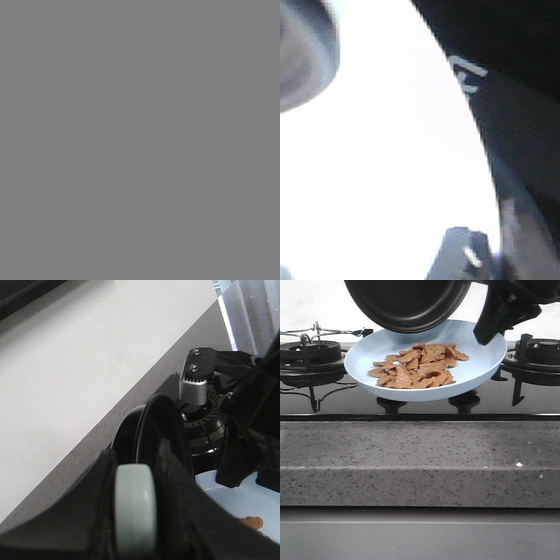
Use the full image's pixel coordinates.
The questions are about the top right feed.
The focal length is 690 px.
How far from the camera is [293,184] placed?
0.529ft

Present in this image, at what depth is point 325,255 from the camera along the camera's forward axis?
160mm

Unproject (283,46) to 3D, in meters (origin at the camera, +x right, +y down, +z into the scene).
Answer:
(-0.030, -0.020, 0.153)

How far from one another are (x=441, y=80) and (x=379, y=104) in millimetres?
22

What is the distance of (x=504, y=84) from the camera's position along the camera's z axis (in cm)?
20.8

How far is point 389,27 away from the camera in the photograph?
0.392 feet

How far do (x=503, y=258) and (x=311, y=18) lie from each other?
0.069 m

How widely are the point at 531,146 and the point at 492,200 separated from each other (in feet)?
0.307

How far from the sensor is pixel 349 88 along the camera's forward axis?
138 mm

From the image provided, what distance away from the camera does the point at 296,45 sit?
0.491 feet

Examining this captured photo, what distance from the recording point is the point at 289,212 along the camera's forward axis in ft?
0.540

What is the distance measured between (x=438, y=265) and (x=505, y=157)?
0.351ft

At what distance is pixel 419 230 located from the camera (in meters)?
0.134

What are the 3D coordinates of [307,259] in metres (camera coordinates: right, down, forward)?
(-0.026, 0.027, 0.164)

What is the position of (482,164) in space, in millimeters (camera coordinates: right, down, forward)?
(10, 4, 109)

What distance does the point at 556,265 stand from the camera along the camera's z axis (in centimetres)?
9.6
